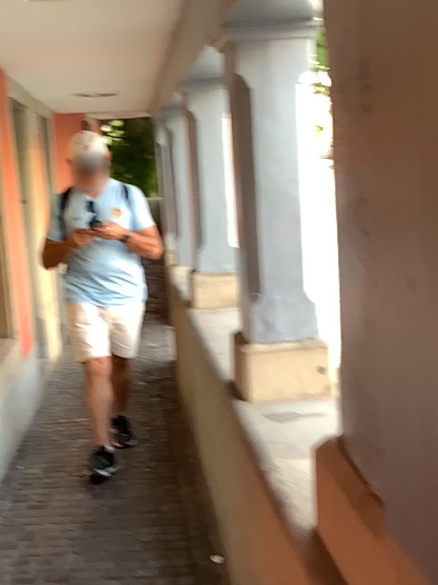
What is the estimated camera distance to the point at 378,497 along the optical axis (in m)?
1.53

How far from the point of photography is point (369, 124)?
4.65 ft

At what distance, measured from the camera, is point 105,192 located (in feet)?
15.4

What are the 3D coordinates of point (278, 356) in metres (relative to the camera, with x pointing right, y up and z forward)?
(0.19, -0.20, 3.07)

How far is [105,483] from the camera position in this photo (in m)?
4.39

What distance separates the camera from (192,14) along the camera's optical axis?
4.42 m

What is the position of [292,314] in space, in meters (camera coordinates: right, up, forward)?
(0.23, -0.07, 3.02)

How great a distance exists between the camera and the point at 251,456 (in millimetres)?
2687

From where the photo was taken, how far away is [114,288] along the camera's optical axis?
4.68 meters

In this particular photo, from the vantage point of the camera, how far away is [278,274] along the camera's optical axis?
305cm

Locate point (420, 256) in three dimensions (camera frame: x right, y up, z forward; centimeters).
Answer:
(24, 4, 117)

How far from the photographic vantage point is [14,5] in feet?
12.6
